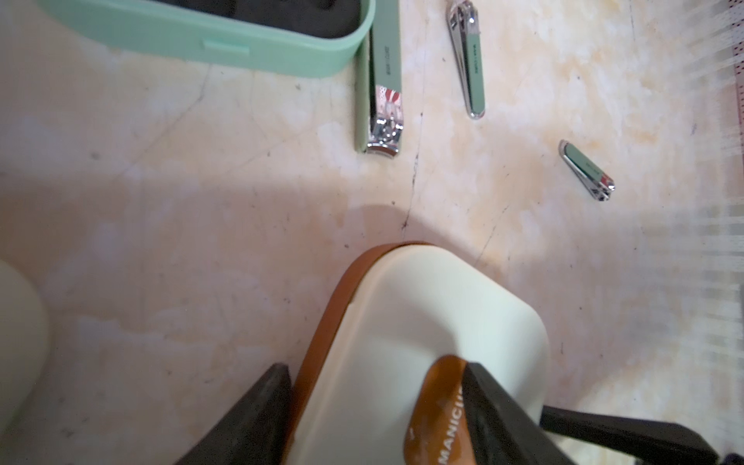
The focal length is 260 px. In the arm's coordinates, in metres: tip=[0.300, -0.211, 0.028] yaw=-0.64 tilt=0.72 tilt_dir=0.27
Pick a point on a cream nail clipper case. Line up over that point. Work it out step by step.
Cream nail clipper case: pixel (423, 322)
Spot straight below the gripper: (374, 377)
Gap right in the image ≈ 0.013 m
Gap up in the image ≈ 0.020 m
Image right, in the arm's axes = (cos(yaw), sin(yaw)) = (cos(-0.64), sin(-0.64)) = (0.802, -0.597)
Image up, in the arm's axes = (-sin(yaw), cos(yaw)) = (0.597, 0.802)
Move = gap right × image right + gap up × image up = 0.013 × (0.802, -0.597) + 0.020 × (0.597, 0.802) = (0.022, 0.008) m
Target = tip + move = (0.300, -0.211) + (0.022, 0.008) = (0.322, -0.203) m
Length of the move = √(0.022² + 0.008²) = 0.023 m
Lined up to begin with (within 0.02 m)? 0.023 ≥ 0.02, so no
